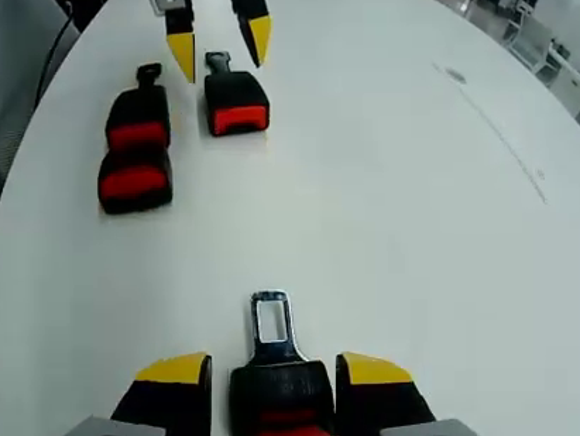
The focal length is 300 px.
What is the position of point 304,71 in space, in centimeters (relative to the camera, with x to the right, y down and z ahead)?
(2.0, -17.5, 32.6)

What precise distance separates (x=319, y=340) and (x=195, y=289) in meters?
0.077

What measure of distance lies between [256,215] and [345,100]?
181 mm

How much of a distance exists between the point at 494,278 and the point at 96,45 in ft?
1.869

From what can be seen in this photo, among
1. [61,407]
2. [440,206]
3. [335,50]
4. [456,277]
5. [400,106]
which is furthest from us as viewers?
[335,50]

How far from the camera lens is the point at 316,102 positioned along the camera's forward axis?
0.956 feet

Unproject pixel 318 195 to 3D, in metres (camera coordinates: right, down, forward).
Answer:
(0.021, -0.017, 0.219)

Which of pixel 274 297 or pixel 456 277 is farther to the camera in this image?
pixel 456 277

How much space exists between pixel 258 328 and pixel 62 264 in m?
0.135

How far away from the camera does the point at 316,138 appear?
0.842 ft

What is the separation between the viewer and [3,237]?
5.89 inches

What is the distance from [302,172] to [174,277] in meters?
0.123

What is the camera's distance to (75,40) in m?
0.339

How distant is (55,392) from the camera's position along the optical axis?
10.7cm

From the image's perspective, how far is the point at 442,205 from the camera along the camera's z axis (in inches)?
9.45

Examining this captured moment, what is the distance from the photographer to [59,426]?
9.7cm

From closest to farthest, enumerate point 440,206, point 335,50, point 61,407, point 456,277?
1. point 61,407
2. point 456,277
3. point 440,206
4. point 335,50

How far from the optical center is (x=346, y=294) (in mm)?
178

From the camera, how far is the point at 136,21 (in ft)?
1.266

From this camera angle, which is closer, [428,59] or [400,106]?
[400,106]

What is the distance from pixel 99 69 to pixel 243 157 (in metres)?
0.252

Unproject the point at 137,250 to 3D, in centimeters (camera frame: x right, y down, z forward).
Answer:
(-9.5, 2.0, 17.0)

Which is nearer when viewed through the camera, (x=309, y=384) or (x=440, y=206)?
(x=309, y=384)
